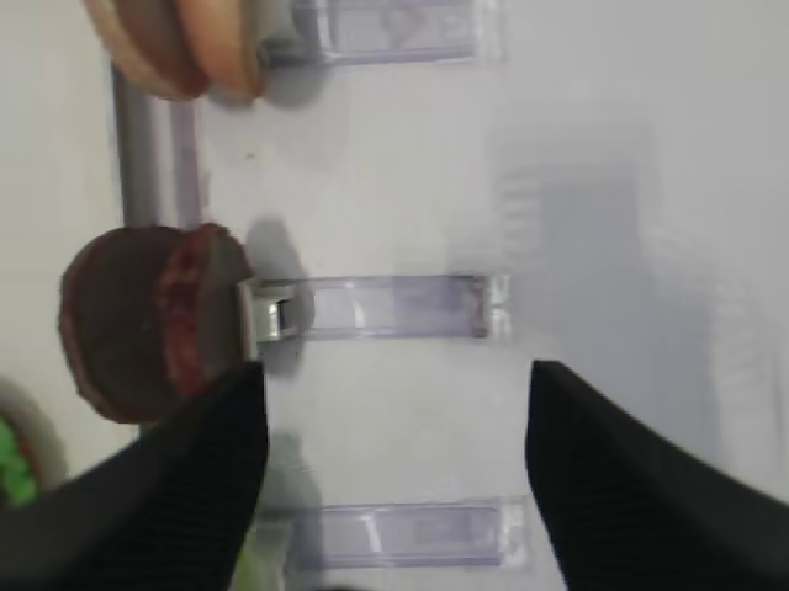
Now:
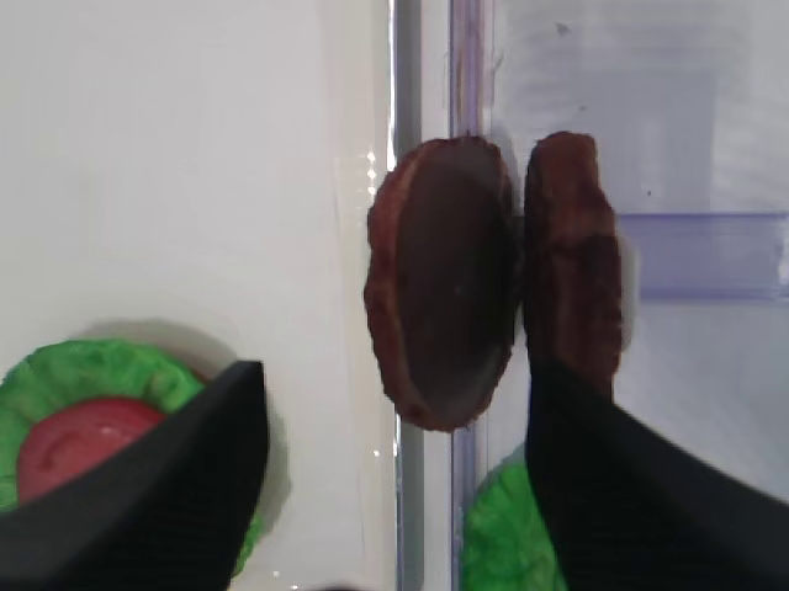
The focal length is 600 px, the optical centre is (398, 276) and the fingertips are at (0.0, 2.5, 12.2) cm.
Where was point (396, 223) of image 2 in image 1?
[73, 279]
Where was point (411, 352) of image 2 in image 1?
[89, 364]
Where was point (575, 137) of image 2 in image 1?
[208, 226]
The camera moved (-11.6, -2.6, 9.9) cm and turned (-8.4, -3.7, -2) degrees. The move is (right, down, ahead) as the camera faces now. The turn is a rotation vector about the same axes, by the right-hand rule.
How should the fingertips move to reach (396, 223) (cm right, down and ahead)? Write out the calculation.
In image 1: (73, 279)
Lens distortion: small
With the camera's turn undone = (73, 279) rotated by (8.4, 3.7, 2) degrees = (120, 181)
Parallax in x = 120 - 396 = -276 px
Pixels from centre = 120 - 398 = -278 px
Depth = (focal length · move right - pixels from centre · move ahead) / parallax = (600 · (-11.6) - (-278) · 9.9) / (-276) = (-6960 - (-2752.2)) / (-276) = -4207.8 / (-276) = 15.2 cm
Right of the camera = (x - centre x) · depth / focal length = (396 - 398) · 15.2 / 600 = -0.1 cm
Down from the camera = (y - centre y) · depth / focal length = (223 - 276) · 15.2 / 600 = -1.3 cm
Offset = (right, down, depth) - fingertips = (-0.1, -1.3, 15.2) - (0.0, 2.5, 12.2) = (-0.1, -3.8, 3.0) cm
Between the fingers? no
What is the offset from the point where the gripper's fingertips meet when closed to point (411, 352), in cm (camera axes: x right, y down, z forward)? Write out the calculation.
In image 1: (89, 364)
Lens distortion: small
With the camera's turn undone = (89, 364) rotated by (8.4, 3.7, 2) degrees = (138, 264)
Parallax in x = 138 - 411 = -273 px
Pixels from centre = 138 - 398 = -260 px
Depth = (focal length · move right - pixels from centre · move ahead) / parallax = (600 · (-11.6) - (-260) · 9.9) / (-273) = (-6960 - (-2574)) / (-273) = -4386 / (-273) = 16.1 cm
Right of the camera = (x - centre x) · depth / focal length = (411 - 398) · 16.1 / 600 = 0.3 cm
Down from the camera = (y - centre y) · depth / focal length = (352 - 276) · 16.1 / 600 = 2.0 cm
Offset = (right, down, depth) - fingertips = (0.3, 2.0, 16.1) - (0.0, 2.5, 12.2) = (0.3, -0.5, 3.9) cm
Between the fingers? no
